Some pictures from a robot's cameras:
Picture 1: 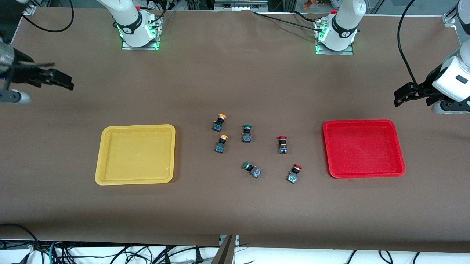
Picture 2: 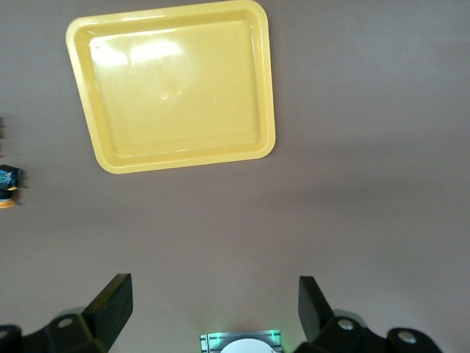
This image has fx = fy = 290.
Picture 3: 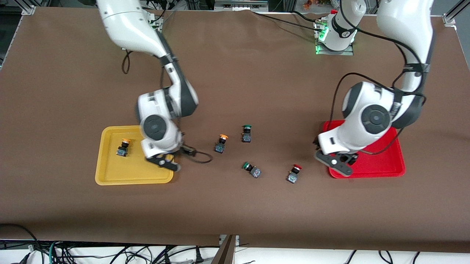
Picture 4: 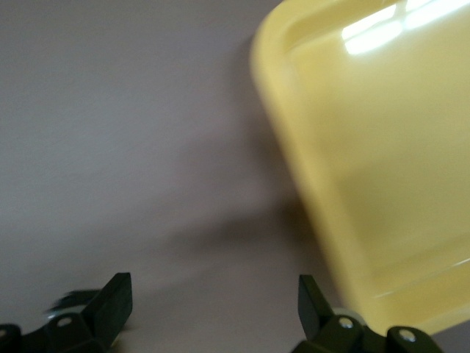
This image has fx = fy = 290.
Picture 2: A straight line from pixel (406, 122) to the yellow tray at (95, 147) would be 58.9 cm long.
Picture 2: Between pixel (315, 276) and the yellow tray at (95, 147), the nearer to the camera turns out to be the yellow tray at (95, 147).
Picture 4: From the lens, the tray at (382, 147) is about 22.1 cm away.
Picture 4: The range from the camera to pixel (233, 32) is 20.3 cm.
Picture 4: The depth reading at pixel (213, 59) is 20.5 cm.
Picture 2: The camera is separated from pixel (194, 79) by 51.5 cm.
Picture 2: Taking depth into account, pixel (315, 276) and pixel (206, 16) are 57.0 cm apart.
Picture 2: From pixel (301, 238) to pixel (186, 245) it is 24.8 cm.
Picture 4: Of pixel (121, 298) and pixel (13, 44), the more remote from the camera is pixel (13, 44).
